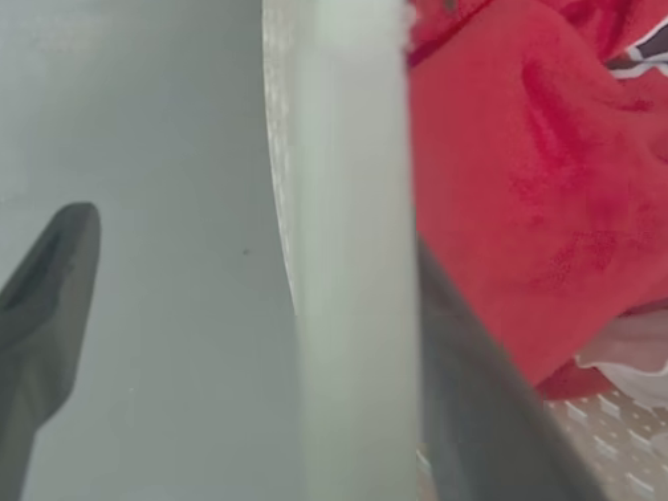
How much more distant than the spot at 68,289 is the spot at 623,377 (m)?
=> around 0.163 m
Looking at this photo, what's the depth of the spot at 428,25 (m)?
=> around 0.190 m
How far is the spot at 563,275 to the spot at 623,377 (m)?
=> around 0.062 m
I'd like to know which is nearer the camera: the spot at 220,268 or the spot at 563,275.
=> the spot at 563,275
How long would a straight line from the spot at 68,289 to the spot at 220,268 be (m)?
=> around 0.177 m
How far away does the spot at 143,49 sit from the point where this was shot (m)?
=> around 0.229 m
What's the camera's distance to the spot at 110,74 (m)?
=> around 0.229 m
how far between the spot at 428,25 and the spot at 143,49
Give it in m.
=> around 0.105 m
